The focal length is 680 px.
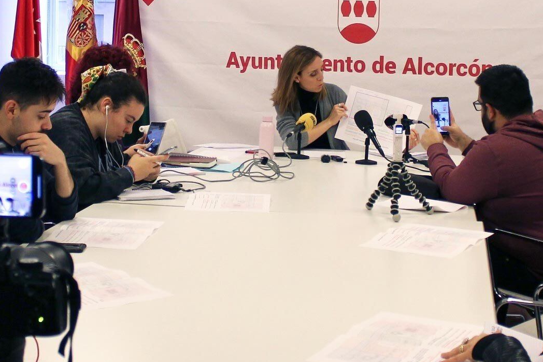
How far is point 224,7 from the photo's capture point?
4658 millimetres

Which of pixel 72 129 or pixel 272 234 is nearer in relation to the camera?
pixel 272 234

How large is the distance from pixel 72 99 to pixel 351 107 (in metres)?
1.40

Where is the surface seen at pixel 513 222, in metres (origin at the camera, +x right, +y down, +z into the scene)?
(0.88, 0.15, 2.45)

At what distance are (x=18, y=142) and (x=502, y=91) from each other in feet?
5.78

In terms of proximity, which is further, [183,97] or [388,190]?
[183,97]

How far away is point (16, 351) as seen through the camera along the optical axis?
821mm

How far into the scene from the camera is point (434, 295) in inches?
59.3

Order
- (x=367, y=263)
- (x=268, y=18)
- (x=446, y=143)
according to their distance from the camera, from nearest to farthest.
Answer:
(x=367, y=263) → (x=446, y=143) → (x=268, y=18)

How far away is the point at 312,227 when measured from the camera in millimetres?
2093

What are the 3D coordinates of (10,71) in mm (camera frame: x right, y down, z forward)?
(-784, -328, 2047)

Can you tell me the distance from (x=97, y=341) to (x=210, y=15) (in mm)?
3735

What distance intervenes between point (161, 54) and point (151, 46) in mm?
91

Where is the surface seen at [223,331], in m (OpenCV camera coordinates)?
(-0.09, 0.28, 1.28)

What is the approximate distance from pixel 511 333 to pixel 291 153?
7.88 ft

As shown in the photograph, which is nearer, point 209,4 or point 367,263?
point 367,263

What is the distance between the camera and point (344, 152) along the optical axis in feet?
12.5

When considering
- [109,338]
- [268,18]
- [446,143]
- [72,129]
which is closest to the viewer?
[109,338]

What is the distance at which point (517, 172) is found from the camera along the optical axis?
237 centimetres

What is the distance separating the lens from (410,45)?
4523mm

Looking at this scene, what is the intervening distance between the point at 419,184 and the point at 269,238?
1.15m

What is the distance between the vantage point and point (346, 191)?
2.69 metres

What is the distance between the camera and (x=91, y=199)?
92.8 inches
